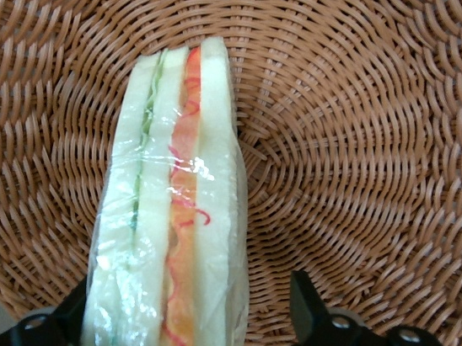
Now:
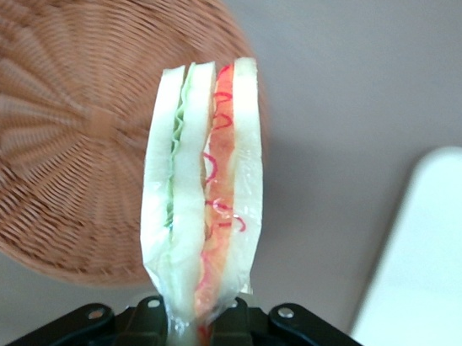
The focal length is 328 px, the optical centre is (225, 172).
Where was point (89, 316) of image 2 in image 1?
on the gripper
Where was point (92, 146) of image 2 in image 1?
hidden
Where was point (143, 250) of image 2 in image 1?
moved
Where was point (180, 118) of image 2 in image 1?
moved
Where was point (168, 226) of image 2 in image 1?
moved
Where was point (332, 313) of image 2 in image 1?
out of view
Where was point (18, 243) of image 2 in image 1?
hidden
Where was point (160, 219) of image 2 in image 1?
moved
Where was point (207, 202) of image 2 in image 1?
moved
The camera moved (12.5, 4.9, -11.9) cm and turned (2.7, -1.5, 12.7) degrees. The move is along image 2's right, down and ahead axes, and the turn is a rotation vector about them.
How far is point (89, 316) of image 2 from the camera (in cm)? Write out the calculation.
Match in image 1: it moves with the camera, so can't triangulate
Estimated depth ≈ 10.8 cm
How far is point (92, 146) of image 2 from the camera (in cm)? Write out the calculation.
Match in image 1: hidden, so can't triangulate
Estimated depth ≈ 32.1 cm
